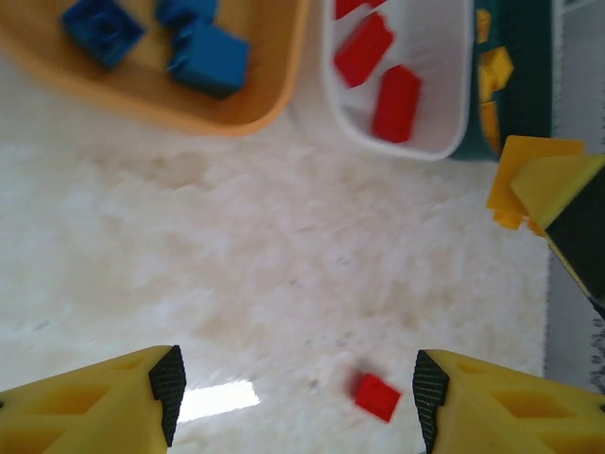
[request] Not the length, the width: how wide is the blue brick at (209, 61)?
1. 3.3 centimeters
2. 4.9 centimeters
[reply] 2.
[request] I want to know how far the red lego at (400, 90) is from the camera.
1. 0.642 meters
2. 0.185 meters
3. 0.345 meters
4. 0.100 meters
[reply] 3.
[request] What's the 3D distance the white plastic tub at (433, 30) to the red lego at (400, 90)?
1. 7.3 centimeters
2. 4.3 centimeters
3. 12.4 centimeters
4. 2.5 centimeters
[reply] 1.
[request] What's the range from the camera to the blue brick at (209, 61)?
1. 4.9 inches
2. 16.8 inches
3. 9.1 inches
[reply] 3.
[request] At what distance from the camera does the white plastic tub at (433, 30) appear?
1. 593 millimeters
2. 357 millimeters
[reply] 2.
